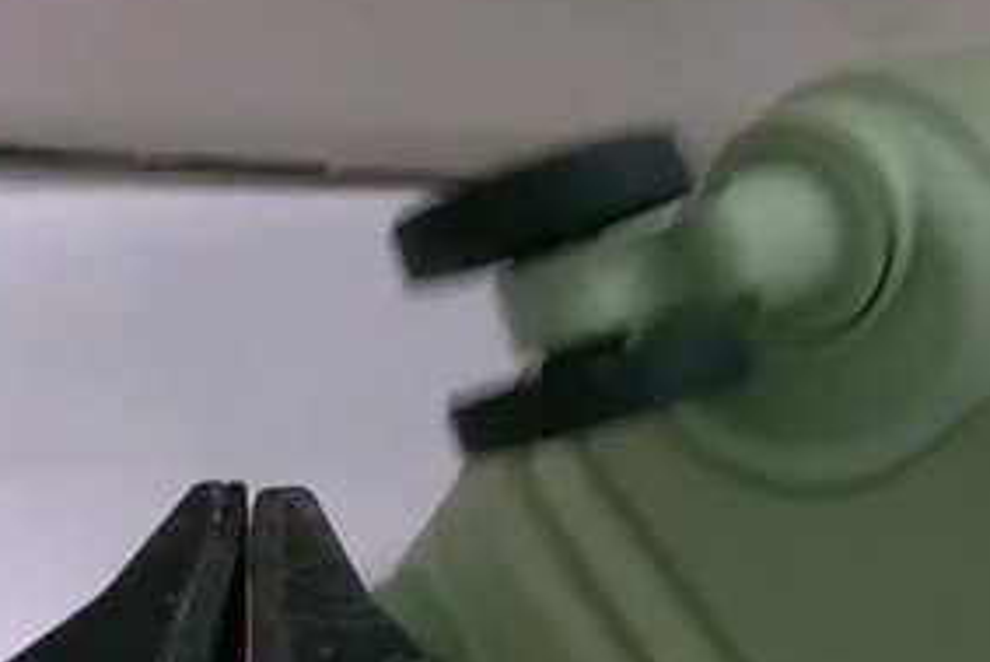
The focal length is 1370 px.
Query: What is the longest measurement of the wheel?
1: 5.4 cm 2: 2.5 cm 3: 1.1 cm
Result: 1
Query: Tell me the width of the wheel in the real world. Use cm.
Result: 1.8 cm
